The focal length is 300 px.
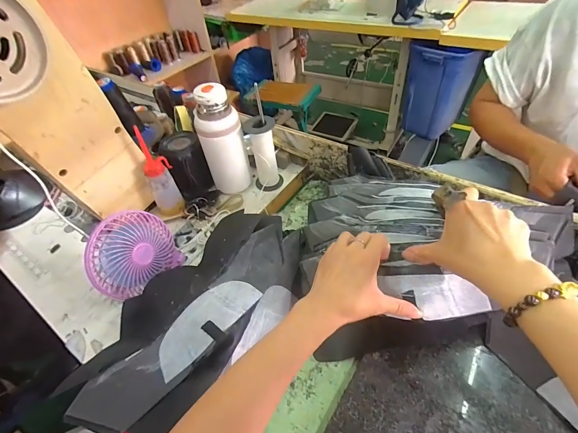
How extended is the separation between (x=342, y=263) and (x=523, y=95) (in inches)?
25.92

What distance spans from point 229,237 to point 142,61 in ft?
5.464

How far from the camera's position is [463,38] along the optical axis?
119.7 centimetres

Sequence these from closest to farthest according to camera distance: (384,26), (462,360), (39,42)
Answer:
(39,42) → (462,360) → (384,26)

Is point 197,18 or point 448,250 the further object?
point 197,18

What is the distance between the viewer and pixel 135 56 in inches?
65.25

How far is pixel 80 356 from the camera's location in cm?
41.9

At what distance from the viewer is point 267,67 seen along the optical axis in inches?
84.12

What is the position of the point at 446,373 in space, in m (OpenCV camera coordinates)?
(0.196, 0.196, 0.370)

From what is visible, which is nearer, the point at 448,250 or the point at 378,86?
the point at 448,250

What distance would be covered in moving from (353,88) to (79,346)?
1.950 meters

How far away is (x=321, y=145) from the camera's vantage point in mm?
619

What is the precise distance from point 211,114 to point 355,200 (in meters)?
0.288

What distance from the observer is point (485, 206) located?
0.983ft

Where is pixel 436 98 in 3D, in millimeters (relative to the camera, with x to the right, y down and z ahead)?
(678, -545, 1367)

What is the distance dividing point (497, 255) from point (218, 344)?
1.060 feet

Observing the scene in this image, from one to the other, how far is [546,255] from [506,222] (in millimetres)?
119

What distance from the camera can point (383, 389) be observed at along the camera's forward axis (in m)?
0.364

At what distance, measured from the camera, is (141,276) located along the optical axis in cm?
44.7

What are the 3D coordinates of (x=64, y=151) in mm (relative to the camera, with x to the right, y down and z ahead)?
(-324, -94, 428)

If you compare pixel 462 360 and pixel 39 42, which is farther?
pixel 462 360

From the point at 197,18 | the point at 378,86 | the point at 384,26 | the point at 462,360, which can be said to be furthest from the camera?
the point at 378,86

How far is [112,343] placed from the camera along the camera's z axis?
0.425 meters
